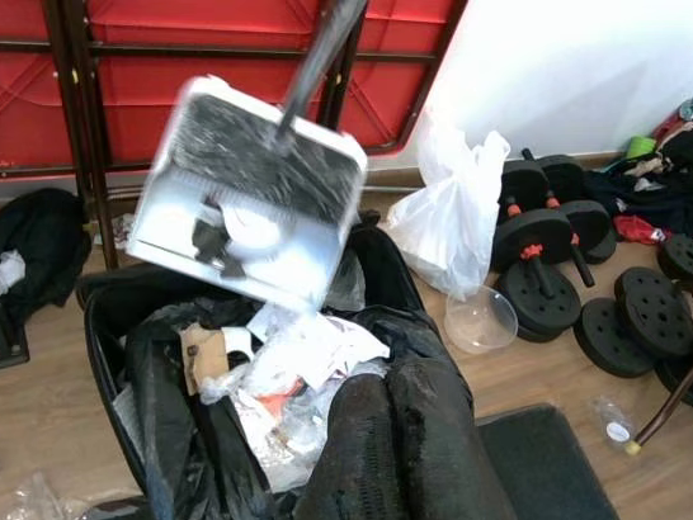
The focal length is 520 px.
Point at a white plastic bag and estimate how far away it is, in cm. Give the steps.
Position in the image: (460, 216)
Endpoints: (427, 282), (465, 142)
Span in pixels = √((465 − 427)² + (282 − 142)²) = 145 px
Physical span ≈ 31.7 cm
Distance = focal length × physical span ÷ span in pixels = 520 × 31.7 ÷ 145 = 113.7 cm
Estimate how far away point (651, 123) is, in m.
1.629
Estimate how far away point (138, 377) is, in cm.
65.2
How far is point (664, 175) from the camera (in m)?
1.586
